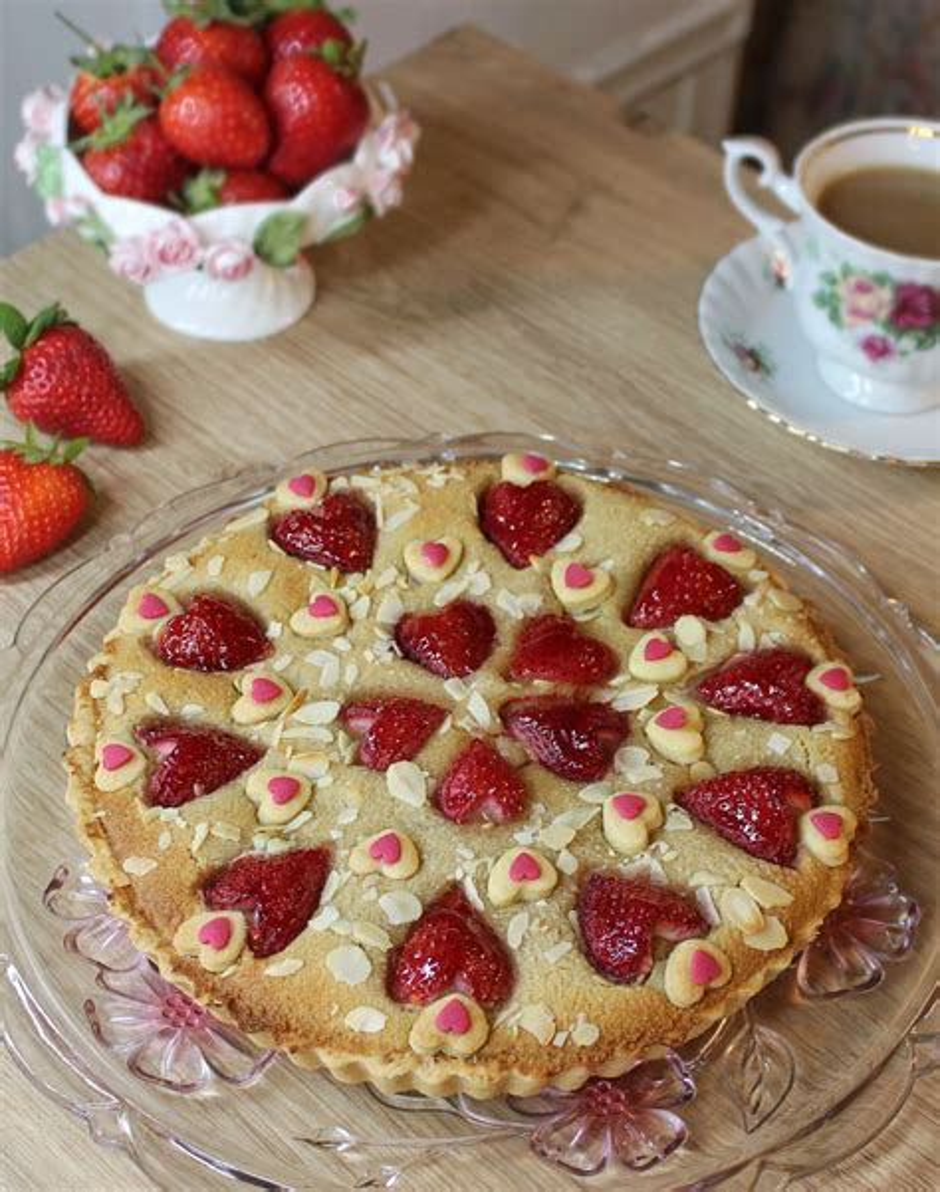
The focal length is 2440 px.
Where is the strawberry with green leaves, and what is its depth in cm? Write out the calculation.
Position in the image: (314, 112)
Opposite edges: (294, 185), (334, 42)
Size in the image = √((334 − 294)² + (185 − 42)²) = 148 px
Real size ≈ 5.4 cm
Depth = focal length × real size / size in the image = 2440 × 5.4 / 148 = 89.0 cm
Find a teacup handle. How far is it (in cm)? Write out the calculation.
Position in the image: (766, 181)
Opposite edges: (736, 137), (780, 231)
Size in the image = √((780 − 736)² + (231 − 137)²) = 104 px
Real size ≈ 3.8 cm
Depth = focal length × real size / size in the image = 2440 × 3.8 / 104 = 89.2 cm
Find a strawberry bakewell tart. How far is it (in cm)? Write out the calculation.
Position in the image: (467, 776)
Opposite edges: (68, 764), (871, 788)
Size in the image = √((871 − 68)² + (788 − 764)²) = 803 px
Real size ≈ 24.3 cm
Depth = focal length × real size / size in the image = 2440 × 24.3 / 803 = 73.8 cm
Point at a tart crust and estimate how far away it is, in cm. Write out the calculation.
Position in the image: (363, 806)
Opposite edges: (72, 776), (863, 818)
Size in the image = √((863 − 72)² + (818 − 776)²) = 792 px
Real size ≈ 23.6 cm
Depth = focal length × real size / size in the image = 2440 × 23.6 / 792 = 72.7 cm
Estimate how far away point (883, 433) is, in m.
0.89
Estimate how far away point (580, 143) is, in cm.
103.3
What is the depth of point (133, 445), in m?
0.88
